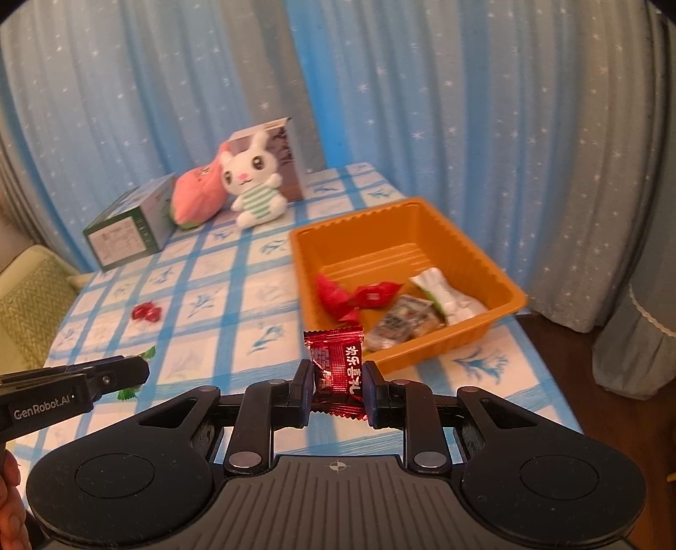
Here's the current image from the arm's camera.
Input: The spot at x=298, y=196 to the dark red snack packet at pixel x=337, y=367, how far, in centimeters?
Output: Approximately 63.0 cm.
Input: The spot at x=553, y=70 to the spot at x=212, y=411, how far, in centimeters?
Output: Approximately 105.8 cm.
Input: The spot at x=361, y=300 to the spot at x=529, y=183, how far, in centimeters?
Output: Approximately 81.8 cm.
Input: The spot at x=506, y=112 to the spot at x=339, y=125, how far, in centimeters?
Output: Approximately 50.1 cm.
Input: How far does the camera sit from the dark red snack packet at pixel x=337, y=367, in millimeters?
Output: Approximately 144 mm.
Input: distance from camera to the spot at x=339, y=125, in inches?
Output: Approximately 32.7 in.
